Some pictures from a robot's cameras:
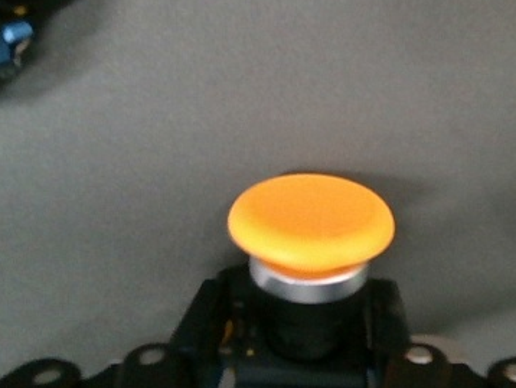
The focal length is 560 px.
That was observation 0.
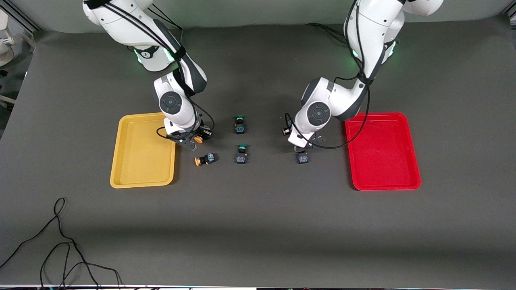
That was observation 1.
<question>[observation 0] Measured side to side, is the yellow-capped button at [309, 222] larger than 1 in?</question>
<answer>Yes</answer>
